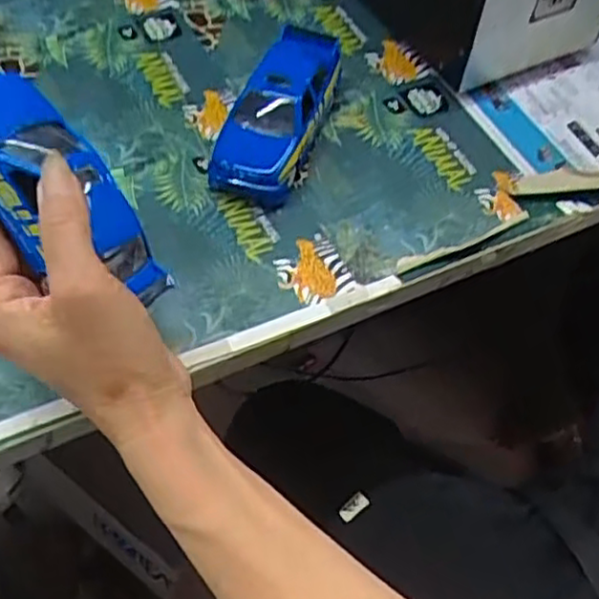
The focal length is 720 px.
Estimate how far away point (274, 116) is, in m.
0.430
